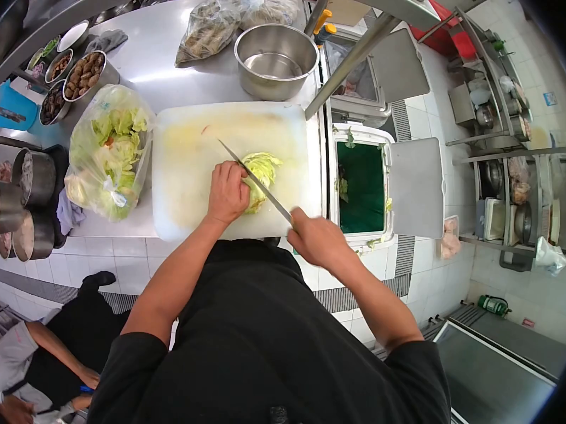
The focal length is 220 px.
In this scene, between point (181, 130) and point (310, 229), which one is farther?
point (181, 130)

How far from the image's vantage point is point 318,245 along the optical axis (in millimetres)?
355

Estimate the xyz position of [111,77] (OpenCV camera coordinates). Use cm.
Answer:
(-49.0, -40.8, 39.7)

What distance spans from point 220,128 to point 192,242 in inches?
11.25

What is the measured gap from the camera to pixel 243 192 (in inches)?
17.45

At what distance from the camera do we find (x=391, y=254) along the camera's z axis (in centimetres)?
161.5

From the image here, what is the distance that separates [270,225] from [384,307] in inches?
13.63

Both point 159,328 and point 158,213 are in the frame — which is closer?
point 159,328

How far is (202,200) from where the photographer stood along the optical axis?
0.49 meters

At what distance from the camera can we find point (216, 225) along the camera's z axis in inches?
17.12

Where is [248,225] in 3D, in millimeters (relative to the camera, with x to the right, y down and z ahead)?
(-85, 33, 533)

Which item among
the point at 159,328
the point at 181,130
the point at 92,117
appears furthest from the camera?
the point at 181,130

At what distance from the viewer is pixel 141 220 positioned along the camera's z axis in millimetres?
538

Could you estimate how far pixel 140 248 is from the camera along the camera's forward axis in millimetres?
1286

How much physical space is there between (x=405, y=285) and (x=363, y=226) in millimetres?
1185

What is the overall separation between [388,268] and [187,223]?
5.348 ft

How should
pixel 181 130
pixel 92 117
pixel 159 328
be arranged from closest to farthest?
1. pixel 159 328
2. pixel 92 117
3. pixel 181 130

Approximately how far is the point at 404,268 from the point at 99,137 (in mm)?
2061

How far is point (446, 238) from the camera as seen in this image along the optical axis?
157.2 cm

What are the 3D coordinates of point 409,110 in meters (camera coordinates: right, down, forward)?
(1.187, -0.944, 1.614)

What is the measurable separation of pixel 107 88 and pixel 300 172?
0.56 metres

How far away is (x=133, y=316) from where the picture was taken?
9.67 inches
